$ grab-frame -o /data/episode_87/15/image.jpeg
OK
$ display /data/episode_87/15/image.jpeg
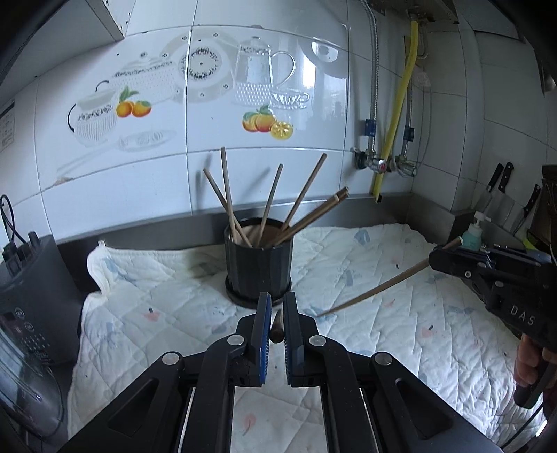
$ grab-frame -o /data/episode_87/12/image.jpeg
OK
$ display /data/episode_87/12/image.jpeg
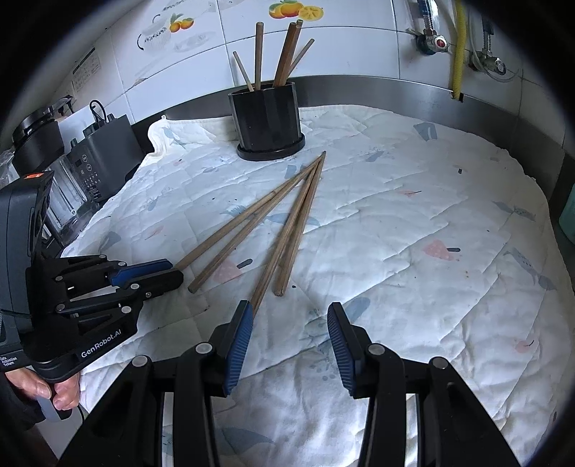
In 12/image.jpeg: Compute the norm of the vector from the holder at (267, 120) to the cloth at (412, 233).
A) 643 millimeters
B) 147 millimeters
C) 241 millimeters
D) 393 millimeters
C) 241 millimeters
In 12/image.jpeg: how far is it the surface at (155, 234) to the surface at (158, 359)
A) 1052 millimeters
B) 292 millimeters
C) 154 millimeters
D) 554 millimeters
C) 154 millimeters
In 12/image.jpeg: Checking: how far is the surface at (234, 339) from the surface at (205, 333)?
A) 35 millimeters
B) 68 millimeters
B) 68 millimeters
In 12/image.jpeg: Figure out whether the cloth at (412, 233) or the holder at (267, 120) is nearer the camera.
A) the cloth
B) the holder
A) the cloth
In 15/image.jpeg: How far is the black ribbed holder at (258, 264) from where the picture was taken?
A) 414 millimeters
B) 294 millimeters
B) 294 millimeters
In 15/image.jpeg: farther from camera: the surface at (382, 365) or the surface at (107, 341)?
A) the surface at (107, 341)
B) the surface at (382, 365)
A) the surface at (107, 341)
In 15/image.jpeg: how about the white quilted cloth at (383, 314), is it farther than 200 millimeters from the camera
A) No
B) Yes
B) Yes
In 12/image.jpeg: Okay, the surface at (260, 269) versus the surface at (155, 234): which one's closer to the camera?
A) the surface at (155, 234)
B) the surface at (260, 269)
B) the surface at (260, 269)
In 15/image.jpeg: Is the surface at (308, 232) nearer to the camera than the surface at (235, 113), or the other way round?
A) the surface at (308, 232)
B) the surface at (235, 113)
B) the surface at (235, 113)
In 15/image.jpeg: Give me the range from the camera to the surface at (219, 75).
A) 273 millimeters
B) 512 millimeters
A) 273 millimeters
